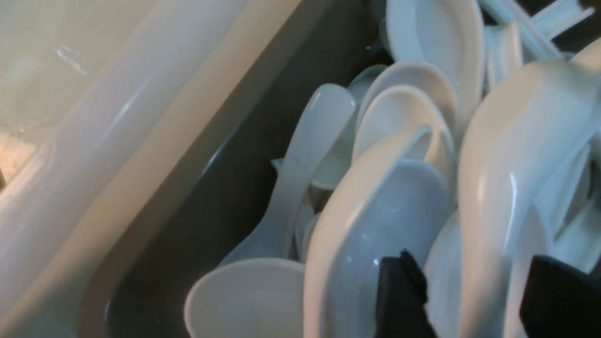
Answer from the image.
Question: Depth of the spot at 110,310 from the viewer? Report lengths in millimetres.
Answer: 176

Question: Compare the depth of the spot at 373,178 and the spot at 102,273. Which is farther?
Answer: spot at 102,273

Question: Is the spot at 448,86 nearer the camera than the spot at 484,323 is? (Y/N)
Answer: N

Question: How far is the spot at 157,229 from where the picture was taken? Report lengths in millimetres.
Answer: 183

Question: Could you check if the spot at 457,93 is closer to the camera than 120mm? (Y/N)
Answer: N

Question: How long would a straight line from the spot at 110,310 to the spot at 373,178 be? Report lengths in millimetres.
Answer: 122

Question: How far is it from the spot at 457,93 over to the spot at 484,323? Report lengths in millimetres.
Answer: 91

